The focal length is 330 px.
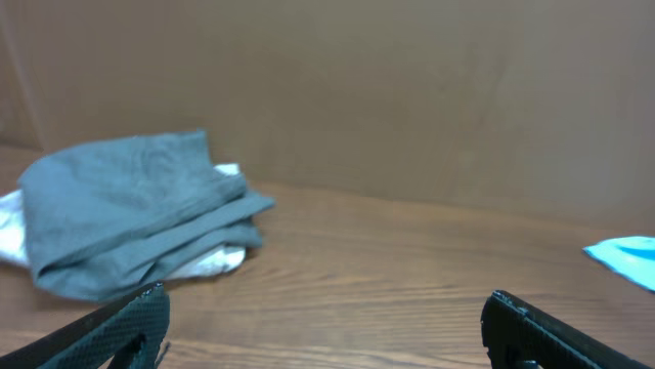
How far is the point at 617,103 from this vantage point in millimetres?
642

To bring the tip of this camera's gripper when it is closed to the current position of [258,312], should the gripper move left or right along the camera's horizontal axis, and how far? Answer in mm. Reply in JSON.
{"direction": "left", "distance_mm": 83}

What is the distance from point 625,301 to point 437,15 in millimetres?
571

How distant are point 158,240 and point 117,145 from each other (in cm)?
21.8

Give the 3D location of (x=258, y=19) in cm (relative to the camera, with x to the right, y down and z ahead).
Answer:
(-11.2, -26.3, 52.5)

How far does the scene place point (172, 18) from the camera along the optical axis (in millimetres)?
518

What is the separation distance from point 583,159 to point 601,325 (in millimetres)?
367

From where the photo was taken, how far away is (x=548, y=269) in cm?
59.5

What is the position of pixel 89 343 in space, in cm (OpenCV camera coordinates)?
(-4.7, 3.1, 6.5)

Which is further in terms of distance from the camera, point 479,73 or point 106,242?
point 479,73

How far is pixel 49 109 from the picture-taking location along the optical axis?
58.4 cm

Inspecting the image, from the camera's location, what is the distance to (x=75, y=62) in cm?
54.6

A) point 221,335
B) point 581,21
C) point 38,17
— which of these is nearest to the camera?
point 221,335

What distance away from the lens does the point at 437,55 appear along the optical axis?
22.55 inches

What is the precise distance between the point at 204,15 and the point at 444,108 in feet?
1.46

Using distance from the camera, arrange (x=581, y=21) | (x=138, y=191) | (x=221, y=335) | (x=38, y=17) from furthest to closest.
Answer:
1. (x=581, y=21)
2. (x=38, y=17)
3. (x=138, y=191)
4. (x=221, y=335)

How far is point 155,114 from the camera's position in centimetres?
59.9

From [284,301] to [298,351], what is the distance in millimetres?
70

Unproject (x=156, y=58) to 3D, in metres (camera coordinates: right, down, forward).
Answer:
(-0.288, -0.211, 0.549)

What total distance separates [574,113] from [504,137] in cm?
14.1

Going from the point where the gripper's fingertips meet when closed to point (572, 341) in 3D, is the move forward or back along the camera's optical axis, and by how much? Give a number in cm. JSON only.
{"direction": "back", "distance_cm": 3.0}

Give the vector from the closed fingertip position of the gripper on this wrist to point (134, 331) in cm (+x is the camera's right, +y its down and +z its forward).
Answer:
(-4.6, 0.1, -1.6)

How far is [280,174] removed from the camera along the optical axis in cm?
67.4

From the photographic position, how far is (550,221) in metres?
0.77

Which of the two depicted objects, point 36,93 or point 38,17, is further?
point 36,93

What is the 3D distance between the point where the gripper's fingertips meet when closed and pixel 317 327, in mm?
326

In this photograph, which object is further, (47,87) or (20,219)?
(47,87)
